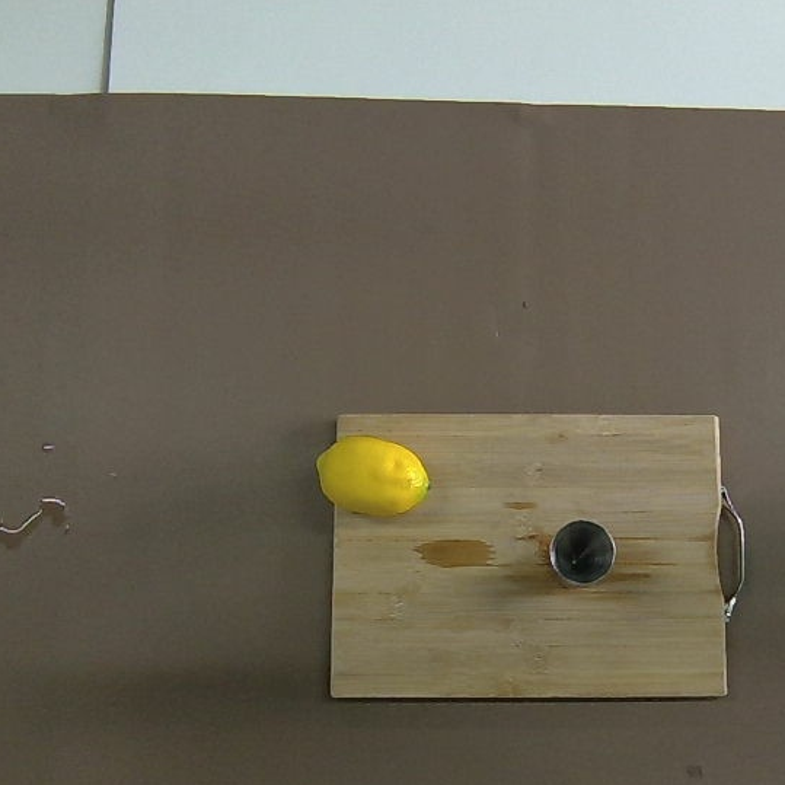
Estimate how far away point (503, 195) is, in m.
0.925
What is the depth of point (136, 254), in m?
0.900
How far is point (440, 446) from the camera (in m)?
0.866
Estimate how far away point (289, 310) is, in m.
0.898
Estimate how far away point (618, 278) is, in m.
0.907
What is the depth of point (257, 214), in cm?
91.9
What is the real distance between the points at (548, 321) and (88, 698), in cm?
51.5
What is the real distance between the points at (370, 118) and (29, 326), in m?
0.362
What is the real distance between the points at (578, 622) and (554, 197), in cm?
39.1
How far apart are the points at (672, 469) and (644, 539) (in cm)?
6.5
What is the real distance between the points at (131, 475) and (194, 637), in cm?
15.4
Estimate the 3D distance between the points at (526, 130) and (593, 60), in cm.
9.6
